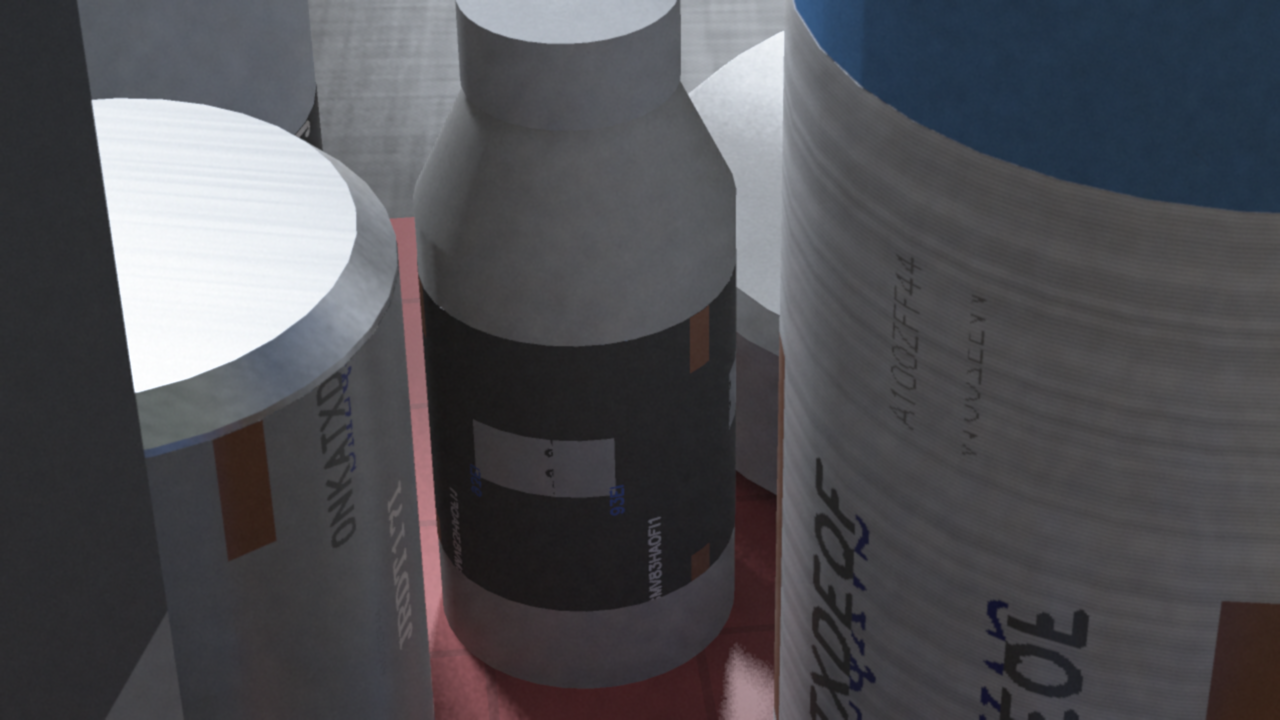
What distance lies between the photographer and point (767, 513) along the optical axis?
45.2 centimetres

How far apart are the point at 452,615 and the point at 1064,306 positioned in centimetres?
19.6

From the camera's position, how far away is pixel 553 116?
0.371m

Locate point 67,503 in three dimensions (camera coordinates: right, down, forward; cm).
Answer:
(-4.5, 1.1, 22.5)

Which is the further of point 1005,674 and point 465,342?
point 465,342

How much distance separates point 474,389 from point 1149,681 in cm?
14.7

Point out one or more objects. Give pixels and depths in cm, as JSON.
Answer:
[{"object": "bottle", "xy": [579, 345], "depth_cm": 38.3}]

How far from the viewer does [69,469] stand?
0.225 metres

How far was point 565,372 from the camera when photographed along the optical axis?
38.5 centimetres

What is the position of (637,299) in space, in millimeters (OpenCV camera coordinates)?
(0, -8, 380)

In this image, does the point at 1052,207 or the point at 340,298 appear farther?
the point at 340,298

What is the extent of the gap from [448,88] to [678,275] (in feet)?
0.627

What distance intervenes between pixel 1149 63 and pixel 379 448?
0.333 feet

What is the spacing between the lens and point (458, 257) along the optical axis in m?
0.382

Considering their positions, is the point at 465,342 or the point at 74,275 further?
the point at 465,342

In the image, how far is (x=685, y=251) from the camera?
0.381m

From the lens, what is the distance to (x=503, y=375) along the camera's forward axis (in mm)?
388

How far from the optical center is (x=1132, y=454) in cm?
25.3
